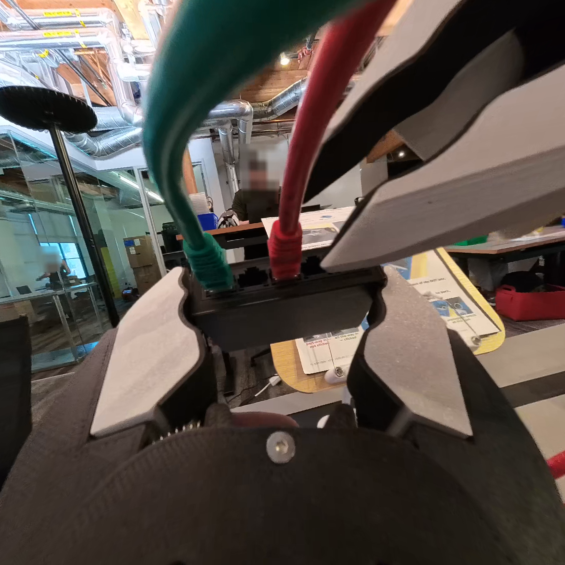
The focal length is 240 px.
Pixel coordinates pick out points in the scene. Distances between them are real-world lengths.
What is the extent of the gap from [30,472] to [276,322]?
0.08 m

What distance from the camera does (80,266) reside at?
4.38m

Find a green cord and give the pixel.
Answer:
(211, 266)

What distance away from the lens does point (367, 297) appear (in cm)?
10.9

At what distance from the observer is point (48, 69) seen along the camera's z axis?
2394 millimetres

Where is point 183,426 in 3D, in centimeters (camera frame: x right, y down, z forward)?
(-2.8, 4.1, 6.8)

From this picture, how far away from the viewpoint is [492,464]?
5.0 centimetres

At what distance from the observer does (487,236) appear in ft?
7.64

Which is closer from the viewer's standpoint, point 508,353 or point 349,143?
point 349,143

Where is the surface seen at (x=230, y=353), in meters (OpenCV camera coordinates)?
(-0.537, 0.731, 2.438)

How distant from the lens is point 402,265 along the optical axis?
0.41 meters

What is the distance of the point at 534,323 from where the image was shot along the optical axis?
2.08 m

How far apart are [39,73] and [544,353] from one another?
419.2cm

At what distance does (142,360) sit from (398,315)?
88mm

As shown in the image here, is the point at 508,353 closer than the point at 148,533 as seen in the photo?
No

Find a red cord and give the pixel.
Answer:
[285, 253]

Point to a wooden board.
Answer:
[491,327]

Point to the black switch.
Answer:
(281, 315)

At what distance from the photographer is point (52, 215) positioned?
14.421 ft

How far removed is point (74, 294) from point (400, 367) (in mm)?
4869

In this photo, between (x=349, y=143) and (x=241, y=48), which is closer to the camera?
(x=241, y=48)
